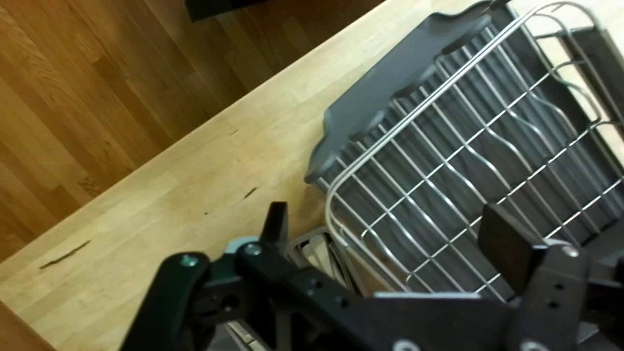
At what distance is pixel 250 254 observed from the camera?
11.2cm

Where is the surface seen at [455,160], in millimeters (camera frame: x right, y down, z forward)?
(169, -21, 432)

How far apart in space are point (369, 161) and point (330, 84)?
10.8 centimetres

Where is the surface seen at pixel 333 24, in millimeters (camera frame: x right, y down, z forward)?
(67, -539, 1257)

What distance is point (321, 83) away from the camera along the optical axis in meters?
0.440

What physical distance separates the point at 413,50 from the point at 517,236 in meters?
0.328

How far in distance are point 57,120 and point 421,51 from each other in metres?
1.379

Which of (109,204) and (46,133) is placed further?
(46,133)

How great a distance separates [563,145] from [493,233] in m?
0.378

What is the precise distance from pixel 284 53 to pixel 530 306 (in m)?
1.293

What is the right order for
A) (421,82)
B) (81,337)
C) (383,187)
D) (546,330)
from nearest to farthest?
1. (546,330)
2. (421,82)
3. (383,187)
4. (81,337)

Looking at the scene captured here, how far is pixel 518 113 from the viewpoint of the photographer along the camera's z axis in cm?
42.2

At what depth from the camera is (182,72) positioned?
4.185 ft

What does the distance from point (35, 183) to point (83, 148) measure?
9.17 inches

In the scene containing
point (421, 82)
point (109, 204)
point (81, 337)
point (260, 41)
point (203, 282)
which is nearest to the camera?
point (203, 282)

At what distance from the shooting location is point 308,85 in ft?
1.445

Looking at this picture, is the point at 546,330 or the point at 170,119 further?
the point at 170,119

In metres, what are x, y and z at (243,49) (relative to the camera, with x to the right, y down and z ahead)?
(-0.250, -0.452, 1.266)

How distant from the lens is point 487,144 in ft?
1.410

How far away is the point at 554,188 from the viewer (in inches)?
17.93

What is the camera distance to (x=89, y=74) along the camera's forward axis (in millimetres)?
1261

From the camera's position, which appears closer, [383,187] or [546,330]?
[546,330]

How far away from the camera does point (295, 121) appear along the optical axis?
0.452m
